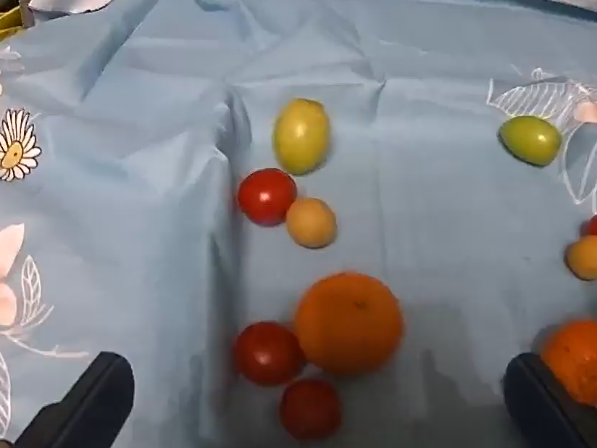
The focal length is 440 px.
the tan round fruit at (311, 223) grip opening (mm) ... 27
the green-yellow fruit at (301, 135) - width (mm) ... 36
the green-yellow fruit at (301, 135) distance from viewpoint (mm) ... 266
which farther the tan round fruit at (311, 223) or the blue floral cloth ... blue floral cloth
